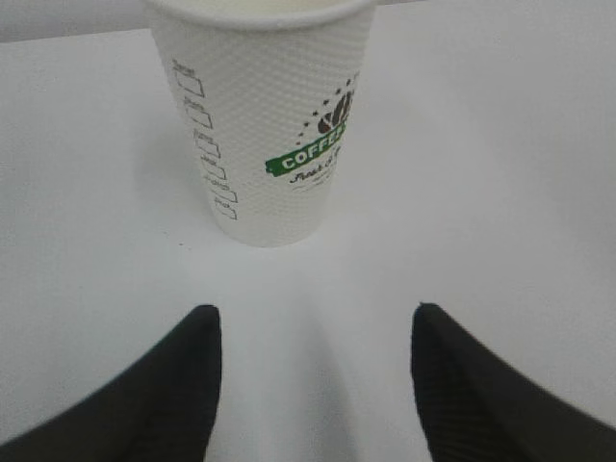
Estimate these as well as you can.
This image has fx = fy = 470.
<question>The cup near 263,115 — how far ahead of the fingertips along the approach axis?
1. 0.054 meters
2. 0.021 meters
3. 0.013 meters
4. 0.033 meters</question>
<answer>1</answer>
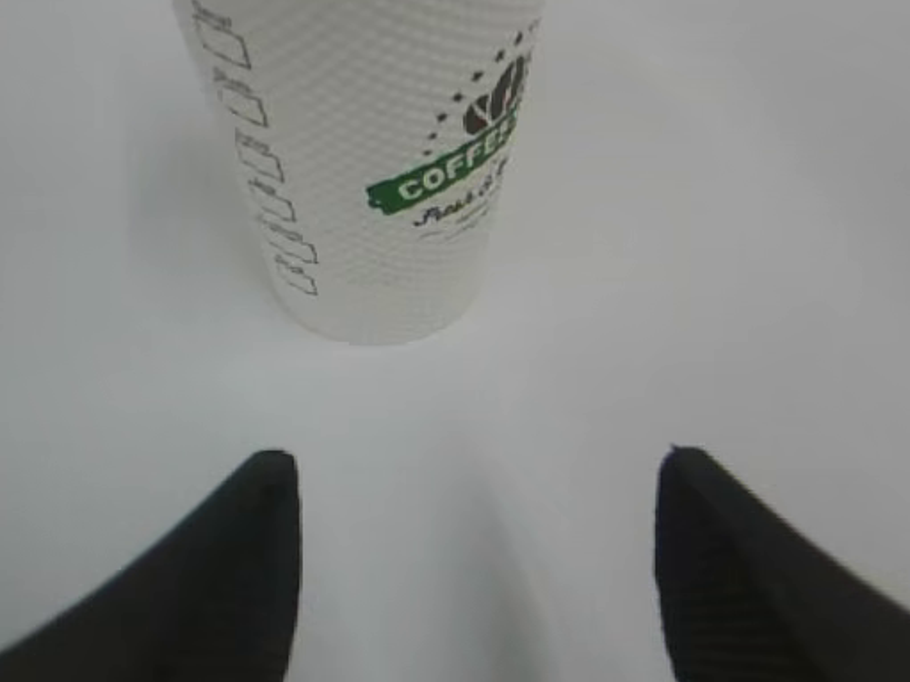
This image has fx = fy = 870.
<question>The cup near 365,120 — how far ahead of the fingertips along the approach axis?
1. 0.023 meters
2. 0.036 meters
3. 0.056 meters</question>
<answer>3</answer>
